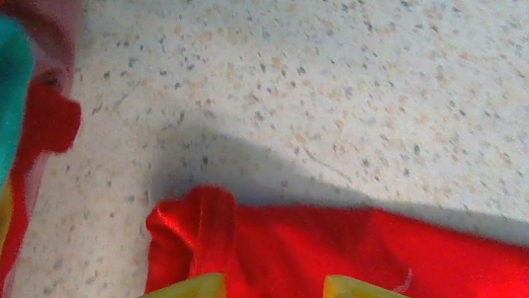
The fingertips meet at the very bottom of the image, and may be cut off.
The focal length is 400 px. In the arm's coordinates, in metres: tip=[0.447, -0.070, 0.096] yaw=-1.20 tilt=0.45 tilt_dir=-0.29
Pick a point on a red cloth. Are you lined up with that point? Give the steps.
Red cloth: at (274, 252)
Spot straight below the gripper: (235, 231)
Gap right in the image ≈ 0.017 m
Gap up in the image ≈ -0.013 m
Image right, in the arm's axes = (cos(yaw), sin(yaw)) = (cos(-1.20), sin(-1.20)) = (0.362, -0.932)
Image up, in the arm's axes = (-sin(yaw), cos(yaw)) = (0.932, 0.362)
Move = gap right * image right + gap up * image up = 0.017 * (0.362, -0.932) + (-0.013) * (0.932, 0.362) = (-0.006, -0.021) m
Goal = tip + move = (0.447, -0.070) + (-0.006, -0.021) = (0.441, -0.091) m
Length of the move = sqrt((-0.006)^2 + (-0.021)^2) = 0.022 m
Lined up (within 0.02 m)? 0.022 >= 0.02, so no
